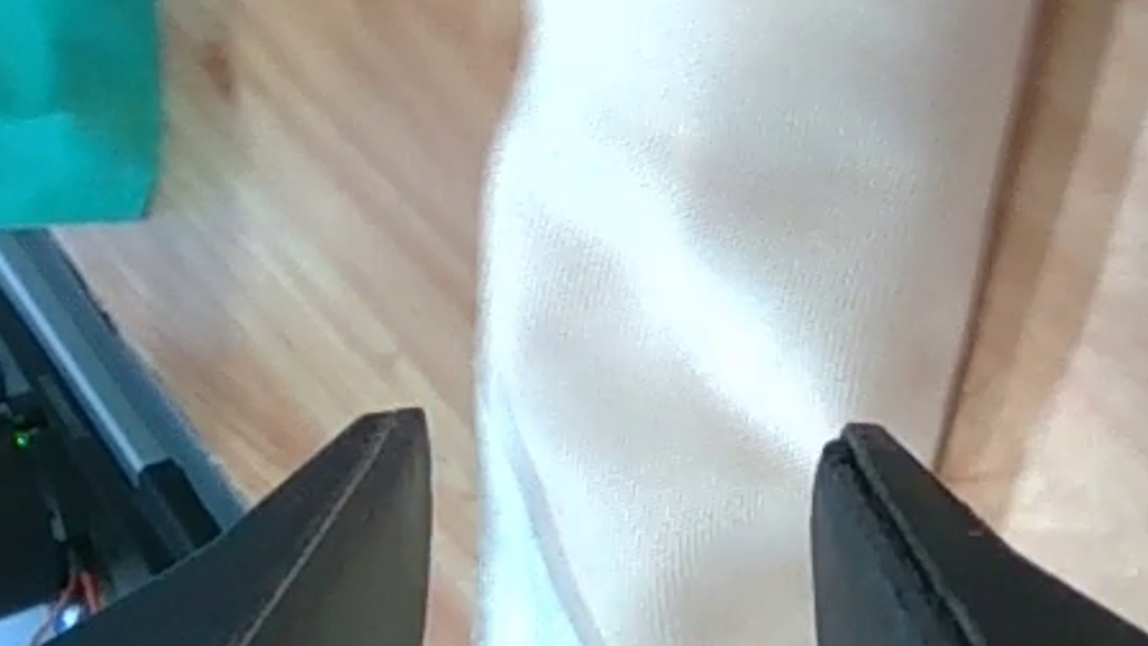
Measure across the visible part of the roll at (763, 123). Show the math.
Actual size ≈ 5.4 cm
Edge pixels: (517, 94), (1003, 152)
Apparent size = √((1003 - 517)² + (152 - 94)²) = 489 px
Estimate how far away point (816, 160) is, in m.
0.172
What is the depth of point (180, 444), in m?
0.462
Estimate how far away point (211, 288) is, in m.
0.401
